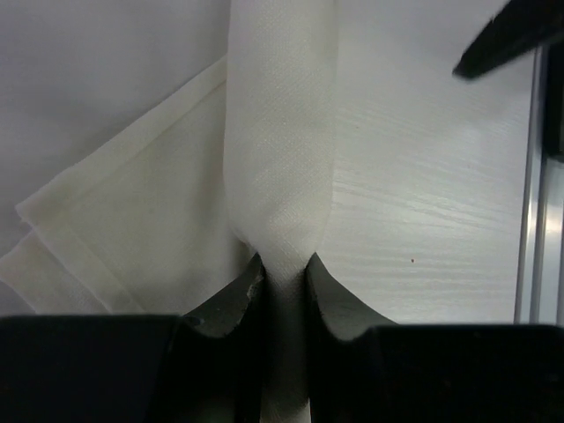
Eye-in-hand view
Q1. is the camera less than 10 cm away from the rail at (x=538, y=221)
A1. no

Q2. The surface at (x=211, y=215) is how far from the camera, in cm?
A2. Roughly 14.6 cm from the viewpoint.

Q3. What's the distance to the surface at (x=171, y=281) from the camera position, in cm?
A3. Its depth is about 13.9 cm.

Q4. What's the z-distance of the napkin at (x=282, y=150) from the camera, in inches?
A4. It's roughly 5.0 in from the lens.

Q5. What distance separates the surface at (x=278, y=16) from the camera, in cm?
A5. 12.8 cm.

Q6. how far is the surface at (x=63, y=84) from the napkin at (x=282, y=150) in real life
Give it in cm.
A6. Close to 8.4 cm.

